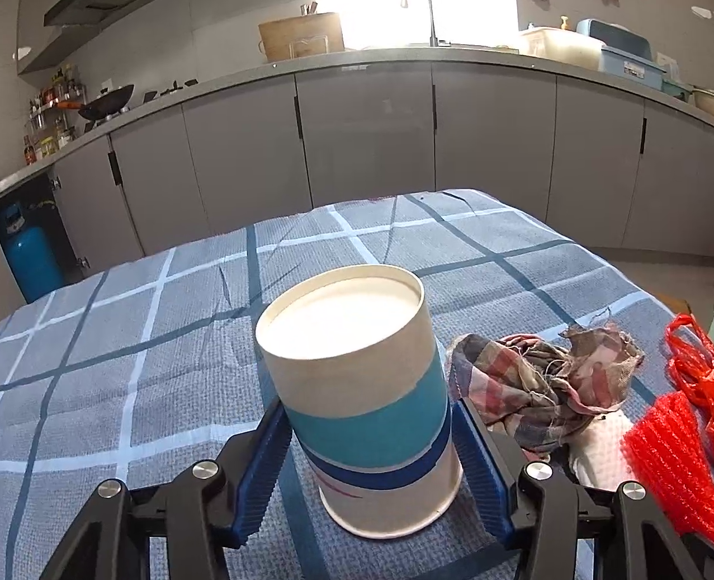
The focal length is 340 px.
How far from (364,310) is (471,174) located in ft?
3.655

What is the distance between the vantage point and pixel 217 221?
1.227 m

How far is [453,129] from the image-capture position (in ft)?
3.251

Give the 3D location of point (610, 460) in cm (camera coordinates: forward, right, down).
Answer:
(10.6, 11.1, 7.2)

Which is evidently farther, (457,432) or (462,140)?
(462,140)

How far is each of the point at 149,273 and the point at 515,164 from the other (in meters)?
1.105

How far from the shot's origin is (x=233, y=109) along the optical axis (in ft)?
3.261

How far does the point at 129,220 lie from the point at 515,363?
1542 millimetres

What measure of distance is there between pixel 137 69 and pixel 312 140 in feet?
4.344

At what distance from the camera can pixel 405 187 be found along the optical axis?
1119mm

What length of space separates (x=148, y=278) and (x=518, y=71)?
3.690ft

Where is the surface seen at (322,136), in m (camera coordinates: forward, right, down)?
(1.038, -0.113, -0.499)

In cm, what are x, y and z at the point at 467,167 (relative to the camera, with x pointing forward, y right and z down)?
(105.5, 36.1, -41.2)

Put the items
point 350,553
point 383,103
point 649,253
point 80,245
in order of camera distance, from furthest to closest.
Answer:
point 80,245
point 649,253
point 383,103
point 350,553

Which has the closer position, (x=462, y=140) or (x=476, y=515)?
(x=476, y=515)

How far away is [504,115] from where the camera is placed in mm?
939

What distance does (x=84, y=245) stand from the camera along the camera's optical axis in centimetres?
129.2

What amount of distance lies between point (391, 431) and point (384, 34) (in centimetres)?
165.6

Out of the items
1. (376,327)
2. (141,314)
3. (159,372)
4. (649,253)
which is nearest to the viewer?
(376,327)

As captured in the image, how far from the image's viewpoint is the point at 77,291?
33.9cm

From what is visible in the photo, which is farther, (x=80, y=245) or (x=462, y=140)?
(x=80, y=245)

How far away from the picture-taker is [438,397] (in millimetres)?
97

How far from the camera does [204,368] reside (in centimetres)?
20.8
